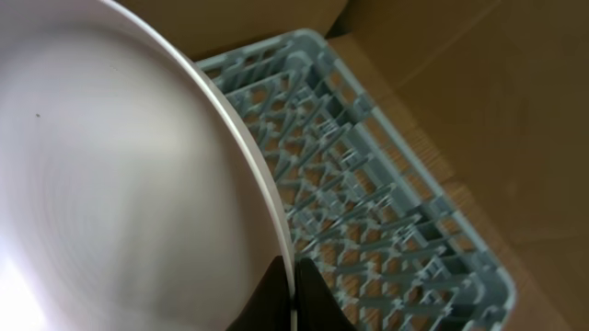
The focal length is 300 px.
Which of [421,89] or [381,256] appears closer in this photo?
[381,256]

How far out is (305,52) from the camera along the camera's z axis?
0.475 meters

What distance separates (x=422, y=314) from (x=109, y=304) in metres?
0.408

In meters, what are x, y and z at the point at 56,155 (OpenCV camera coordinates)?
(-0.101, -0.004, 0.126)

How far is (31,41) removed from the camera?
110 mm

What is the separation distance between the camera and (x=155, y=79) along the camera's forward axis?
102 mm

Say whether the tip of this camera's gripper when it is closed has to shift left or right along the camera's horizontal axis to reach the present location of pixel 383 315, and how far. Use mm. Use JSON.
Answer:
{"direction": "right", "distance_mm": 125}

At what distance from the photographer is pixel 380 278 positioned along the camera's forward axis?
42.2cm

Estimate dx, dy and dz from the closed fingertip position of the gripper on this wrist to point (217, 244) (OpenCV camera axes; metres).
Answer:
(-0.028, -0.004, 0.019)

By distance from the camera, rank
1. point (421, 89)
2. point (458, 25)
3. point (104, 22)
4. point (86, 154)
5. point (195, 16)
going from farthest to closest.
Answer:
1. point (421, 89)
2. point (458, 25)
3. point (195, 16)
4. point (86, 154)
5. point (104, 22)

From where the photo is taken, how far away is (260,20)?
450mm

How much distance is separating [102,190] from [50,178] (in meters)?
0.028

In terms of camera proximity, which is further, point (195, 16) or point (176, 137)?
point (195, 16)

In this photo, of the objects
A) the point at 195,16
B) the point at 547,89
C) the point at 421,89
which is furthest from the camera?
the point at 421,89

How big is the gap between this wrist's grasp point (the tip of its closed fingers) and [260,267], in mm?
17

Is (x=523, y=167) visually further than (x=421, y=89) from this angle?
No

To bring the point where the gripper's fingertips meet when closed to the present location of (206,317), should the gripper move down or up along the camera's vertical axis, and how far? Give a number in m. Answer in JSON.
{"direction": "down", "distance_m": 0.029}

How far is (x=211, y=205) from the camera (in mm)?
111

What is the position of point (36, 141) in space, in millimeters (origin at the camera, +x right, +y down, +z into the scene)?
(-109, -10, 126)

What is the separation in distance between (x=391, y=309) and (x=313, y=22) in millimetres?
485

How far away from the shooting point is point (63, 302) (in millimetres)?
144

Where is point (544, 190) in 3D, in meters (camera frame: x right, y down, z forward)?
(0.404, 0.043, 0.473)

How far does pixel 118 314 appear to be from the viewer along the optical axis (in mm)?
136

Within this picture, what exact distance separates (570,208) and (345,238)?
355 millimetres

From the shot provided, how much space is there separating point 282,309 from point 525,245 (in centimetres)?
63.7

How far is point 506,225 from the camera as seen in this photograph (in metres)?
0.541

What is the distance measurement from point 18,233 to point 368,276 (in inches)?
15.22
